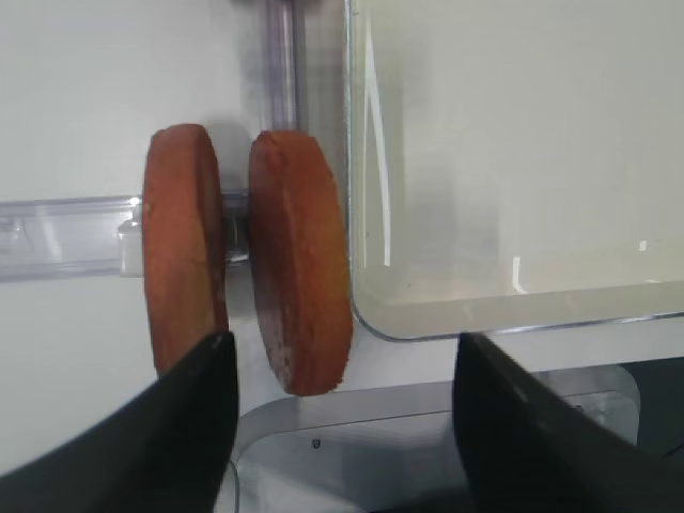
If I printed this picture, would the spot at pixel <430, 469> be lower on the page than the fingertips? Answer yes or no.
yes
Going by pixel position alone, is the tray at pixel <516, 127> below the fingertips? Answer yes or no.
no
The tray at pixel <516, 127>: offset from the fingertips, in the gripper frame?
right 0.085 m / up 0.025 m / forward 0.152 m
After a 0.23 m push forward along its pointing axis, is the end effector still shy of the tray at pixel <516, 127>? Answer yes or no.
no
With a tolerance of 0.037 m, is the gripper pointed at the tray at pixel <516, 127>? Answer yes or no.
no
